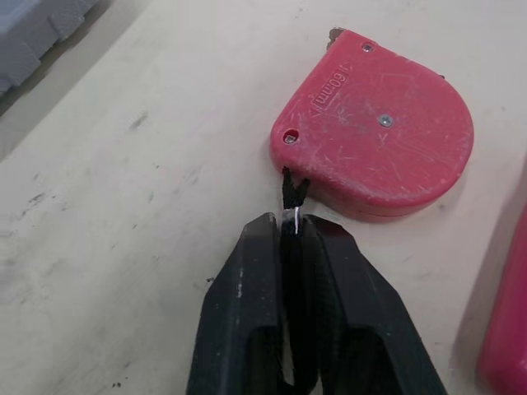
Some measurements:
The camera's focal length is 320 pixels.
Does moving the tape measure to the image centre require decreasing its x-coordinate? Yes.
On which side should I place a label so it stays clear of the tape measure, left or right? Left.
